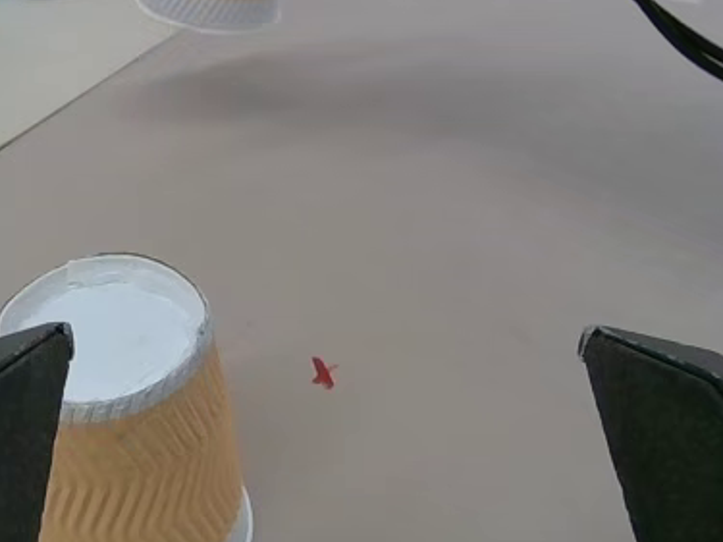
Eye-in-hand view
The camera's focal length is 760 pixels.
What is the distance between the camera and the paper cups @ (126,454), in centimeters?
15.6 centimeters
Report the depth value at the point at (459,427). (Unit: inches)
10.1 inches
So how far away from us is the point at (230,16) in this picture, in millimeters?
377 millimeters
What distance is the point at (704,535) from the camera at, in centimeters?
8.0 centimeters
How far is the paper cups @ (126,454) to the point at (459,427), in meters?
0.130 meters
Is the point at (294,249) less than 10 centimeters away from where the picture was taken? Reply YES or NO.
NO
